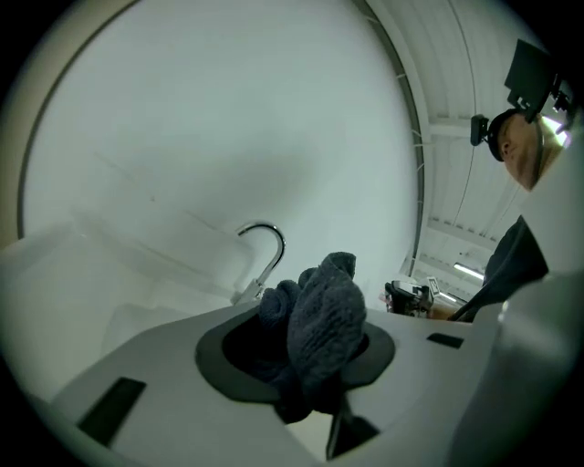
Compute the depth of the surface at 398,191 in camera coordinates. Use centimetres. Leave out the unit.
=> 94.6
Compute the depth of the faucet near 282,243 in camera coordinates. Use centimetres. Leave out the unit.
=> 37.3
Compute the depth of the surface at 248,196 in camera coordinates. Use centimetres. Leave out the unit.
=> 36.0
